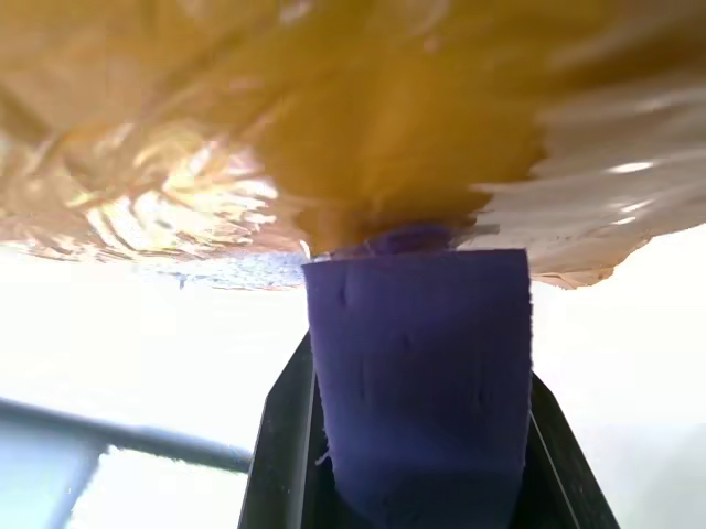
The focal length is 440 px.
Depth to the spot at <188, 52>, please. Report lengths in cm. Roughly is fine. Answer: 4 centimeters
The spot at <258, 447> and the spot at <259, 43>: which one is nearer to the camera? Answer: the spot at <259, 43>
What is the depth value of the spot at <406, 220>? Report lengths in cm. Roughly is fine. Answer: 7 centimeters
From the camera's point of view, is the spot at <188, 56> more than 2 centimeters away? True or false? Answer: true
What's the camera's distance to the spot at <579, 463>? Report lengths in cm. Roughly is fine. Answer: 6 centimeters
